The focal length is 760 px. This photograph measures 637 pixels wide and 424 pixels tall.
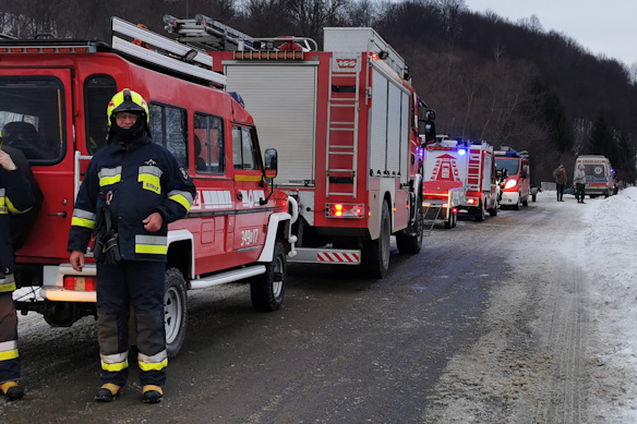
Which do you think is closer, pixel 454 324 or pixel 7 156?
pixel 7 156

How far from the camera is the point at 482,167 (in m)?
24.4

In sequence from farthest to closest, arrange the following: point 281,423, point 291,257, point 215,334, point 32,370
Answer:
point 291,257
point 215,334
point 32,370
point 281,423

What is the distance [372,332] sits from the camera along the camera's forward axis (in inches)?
302

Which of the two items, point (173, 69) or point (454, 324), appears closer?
point (173, 69)

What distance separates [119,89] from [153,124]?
1.67ft

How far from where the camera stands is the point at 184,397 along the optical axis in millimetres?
5310

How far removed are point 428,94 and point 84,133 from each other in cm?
5567

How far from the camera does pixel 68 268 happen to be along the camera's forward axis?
5303 mm

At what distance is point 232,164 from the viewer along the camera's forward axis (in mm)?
7484

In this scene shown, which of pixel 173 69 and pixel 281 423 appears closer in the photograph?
pixel 281 423

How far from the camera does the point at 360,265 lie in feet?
36.5

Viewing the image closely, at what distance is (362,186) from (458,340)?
127 inches

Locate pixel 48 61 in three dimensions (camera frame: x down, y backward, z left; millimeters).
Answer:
(-1119, -5475, 2005)

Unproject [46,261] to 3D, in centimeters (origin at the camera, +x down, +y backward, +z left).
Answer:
(36, -546, 201)

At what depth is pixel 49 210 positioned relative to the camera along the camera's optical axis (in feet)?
17.9

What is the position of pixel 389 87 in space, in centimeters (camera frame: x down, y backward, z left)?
(-188, -1151, -108)

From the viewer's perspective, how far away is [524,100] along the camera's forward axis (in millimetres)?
65143

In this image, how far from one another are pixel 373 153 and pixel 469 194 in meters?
14.5

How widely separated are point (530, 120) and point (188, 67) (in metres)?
67.1

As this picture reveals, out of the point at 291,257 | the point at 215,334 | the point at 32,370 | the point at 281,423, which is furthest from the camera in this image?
the point at 291,257

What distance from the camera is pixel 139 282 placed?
5.15 m

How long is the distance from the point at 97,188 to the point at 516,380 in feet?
11.5
